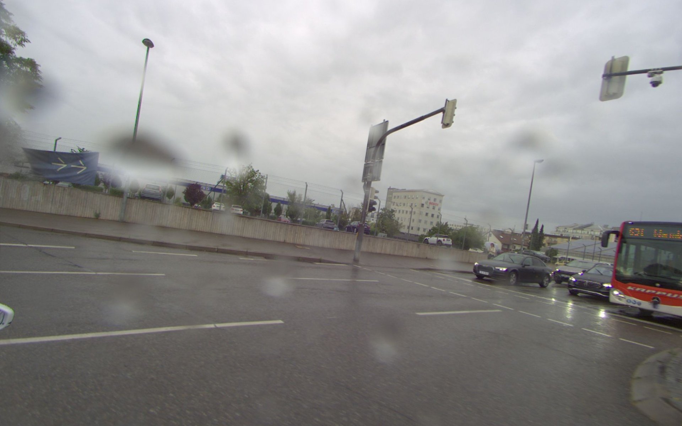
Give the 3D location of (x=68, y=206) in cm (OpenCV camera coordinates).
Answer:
(-1234, -70, 1578)

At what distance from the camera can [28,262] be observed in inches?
263

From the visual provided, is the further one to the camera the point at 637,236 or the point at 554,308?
the point at 637,236

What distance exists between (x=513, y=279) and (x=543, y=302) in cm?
473

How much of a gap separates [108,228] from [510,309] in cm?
1414

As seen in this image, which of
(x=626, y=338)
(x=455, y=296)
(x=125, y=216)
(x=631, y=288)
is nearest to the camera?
(x=626, y=338)

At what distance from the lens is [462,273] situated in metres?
17.9

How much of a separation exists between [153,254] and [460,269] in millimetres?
14696

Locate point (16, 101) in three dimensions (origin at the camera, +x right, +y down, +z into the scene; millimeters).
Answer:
(-18440, -6583, 19826)

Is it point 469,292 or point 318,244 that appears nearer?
point 469,292

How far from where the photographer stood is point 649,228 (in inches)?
429

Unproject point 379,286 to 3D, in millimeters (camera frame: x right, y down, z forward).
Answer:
(1006, 1705, 9674)

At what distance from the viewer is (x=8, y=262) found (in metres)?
6.47

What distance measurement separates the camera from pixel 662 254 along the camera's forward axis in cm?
1178

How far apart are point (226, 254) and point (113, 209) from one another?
758 cm

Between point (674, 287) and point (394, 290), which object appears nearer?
point (394, 290)

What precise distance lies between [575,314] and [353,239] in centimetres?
1095

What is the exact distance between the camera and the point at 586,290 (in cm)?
1471

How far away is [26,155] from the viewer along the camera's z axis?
15.7 m

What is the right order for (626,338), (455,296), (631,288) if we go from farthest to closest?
(631,288) > (455,296) > (626,338)

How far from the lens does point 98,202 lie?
15926 mm

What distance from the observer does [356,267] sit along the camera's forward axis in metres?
13.6

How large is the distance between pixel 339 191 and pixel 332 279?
9122 millimetres
